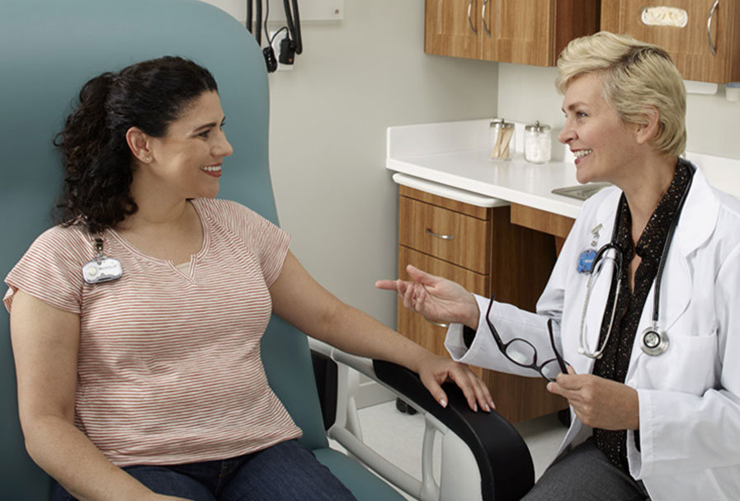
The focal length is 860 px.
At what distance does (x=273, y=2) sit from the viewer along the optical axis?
8.41ft

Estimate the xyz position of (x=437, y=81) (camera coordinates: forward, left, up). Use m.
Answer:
(3.01, -0.24, 0.59)

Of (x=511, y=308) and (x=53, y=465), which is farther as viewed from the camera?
(x=511, y=308)

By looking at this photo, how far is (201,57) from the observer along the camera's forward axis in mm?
1569

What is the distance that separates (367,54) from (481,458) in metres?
1.83

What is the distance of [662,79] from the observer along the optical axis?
1491 mm

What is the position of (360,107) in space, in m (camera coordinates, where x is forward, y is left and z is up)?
(2.85, 0.03, 0.47)

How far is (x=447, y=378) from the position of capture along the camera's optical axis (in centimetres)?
145

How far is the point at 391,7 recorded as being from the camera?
9.32ft

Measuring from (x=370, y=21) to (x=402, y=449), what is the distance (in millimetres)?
1384

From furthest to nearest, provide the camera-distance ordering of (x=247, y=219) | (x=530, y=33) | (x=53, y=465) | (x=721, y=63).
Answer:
1. (x=530, y=33)
2. (x=721, y=63)
3. (x=247, y=219)
4. (x=53, y=465)

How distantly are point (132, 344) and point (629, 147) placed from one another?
91 centimetres

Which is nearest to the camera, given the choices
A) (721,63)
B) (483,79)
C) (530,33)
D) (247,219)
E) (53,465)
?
(53,465)

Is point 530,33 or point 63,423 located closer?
point 63,423

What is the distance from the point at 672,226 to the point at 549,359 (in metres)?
0.34

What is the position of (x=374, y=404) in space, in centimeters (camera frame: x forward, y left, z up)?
(309, -2, -55)

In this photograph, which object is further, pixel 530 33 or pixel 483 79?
pixel 483 79

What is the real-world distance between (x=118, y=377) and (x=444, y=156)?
6.09 ft

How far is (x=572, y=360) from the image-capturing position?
157cm

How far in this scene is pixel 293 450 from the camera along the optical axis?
4.78ft

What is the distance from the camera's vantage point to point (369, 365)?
1.58 m

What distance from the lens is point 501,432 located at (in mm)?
1302

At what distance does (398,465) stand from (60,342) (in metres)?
1.51
